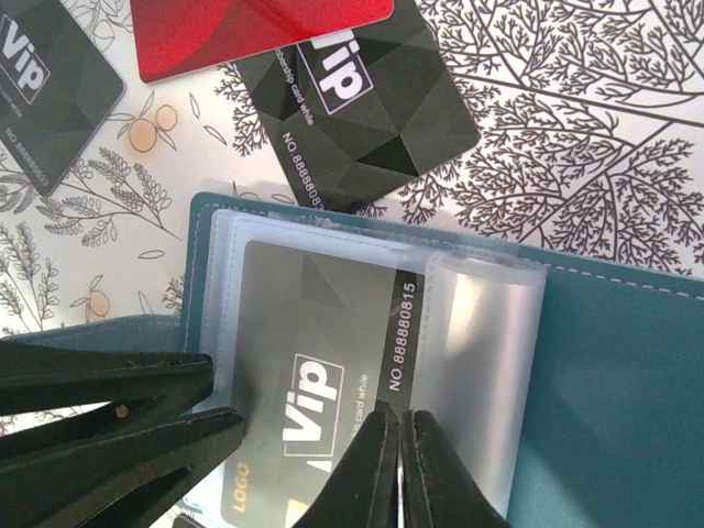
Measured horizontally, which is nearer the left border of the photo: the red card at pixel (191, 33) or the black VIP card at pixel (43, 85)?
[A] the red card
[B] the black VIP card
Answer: B
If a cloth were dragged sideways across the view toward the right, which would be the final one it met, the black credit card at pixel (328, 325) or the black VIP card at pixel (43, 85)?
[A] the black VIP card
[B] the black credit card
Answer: B
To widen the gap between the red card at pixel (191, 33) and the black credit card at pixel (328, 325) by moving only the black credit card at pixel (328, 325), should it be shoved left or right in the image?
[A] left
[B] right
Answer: B
